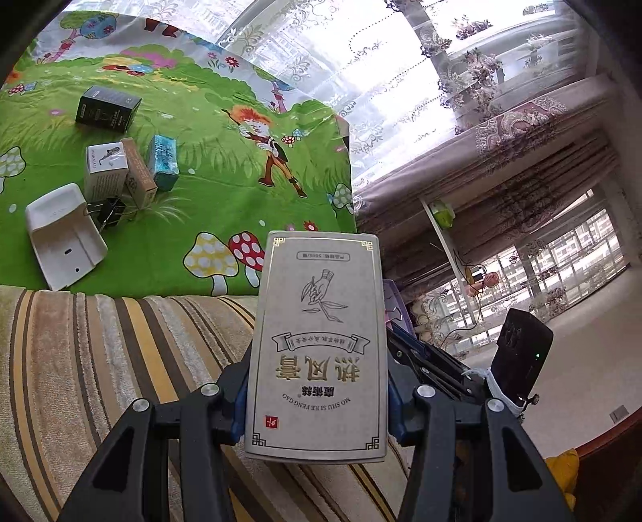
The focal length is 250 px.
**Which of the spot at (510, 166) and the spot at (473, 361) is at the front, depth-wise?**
The spot at (510, 166).

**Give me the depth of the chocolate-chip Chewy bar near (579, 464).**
I don't see the chocolate-chip Chewy bar anywhere in the frame.

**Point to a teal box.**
(163, 161)

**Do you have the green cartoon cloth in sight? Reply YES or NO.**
YES.

